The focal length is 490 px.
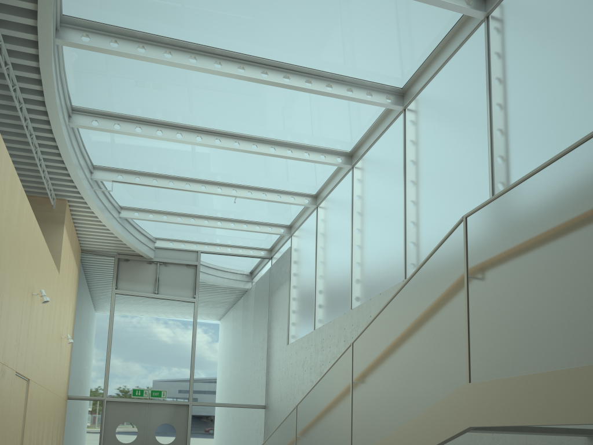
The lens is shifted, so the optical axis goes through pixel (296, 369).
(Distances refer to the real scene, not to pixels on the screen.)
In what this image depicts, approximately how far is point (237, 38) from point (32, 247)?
3.65 metres

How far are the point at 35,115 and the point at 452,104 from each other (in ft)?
17.5

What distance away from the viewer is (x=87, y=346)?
11.6 m

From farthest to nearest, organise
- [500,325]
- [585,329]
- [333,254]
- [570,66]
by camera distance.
[333,254] → [570,66] → [500,325] → [585,329]

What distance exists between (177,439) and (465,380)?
10131 millimetres

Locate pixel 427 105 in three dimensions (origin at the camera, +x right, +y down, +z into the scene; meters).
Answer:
(1.70, -3.44, 6.39)

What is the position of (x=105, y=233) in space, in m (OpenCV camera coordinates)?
(-4.18, -2.97, 10.75)

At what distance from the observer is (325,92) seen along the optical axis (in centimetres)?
656

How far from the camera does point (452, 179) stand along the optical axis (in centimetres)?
576

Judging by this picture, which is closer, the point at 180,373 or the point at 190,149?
the point at 190,149

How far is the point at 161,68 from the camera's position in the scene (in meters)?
6.34

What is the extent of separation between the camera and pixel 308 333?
1014 cm

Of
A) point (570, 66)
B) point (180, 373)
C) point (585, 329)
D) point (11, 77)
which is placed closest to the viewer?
point (585, 329)

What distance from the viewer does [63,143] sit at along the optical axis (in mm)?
7053

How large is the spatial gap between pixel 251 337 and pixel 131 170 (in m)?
5.18

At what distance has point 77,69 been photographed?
6307 mm

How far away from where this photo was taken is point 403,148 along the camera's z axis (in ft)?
22.6

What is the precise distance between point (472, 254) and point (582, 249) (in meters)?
0.75

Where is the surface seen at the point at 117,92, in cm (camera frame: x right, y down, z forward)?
(-247, -382, 679)

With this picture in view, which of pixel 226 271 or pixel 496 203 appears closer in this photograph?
pixel 496 203

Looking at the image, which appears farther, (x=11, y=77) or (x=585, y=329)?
(x=11, y=77)

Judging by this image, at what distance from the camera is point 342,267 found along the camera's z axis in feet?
28.5

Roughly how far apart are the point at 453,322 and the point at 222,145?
6.25 meters
